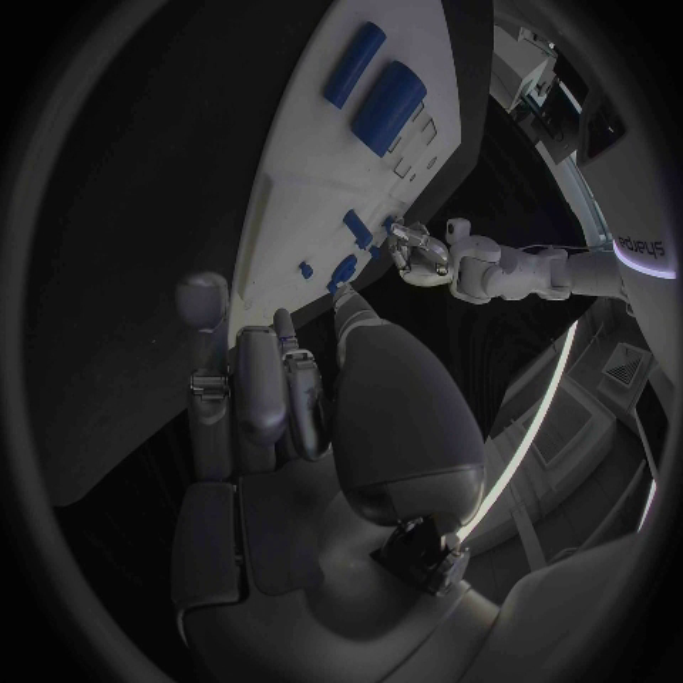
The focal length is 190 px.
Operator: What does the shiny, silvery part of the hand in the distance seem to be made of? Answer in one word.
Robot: Metal
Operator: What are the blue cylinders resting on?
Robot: The white board
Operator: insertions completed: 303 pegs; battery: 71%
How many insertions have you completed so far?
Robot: 303 pegs
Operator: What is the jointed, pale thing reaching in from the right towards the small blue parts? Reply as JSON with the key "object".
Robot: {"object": "robot arm with a hand"}
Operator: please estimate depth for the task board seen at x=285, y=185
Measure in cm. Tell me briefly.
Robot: The distance between the lens and the task board seen at x=285, y=185 is 11.5 centimetres.
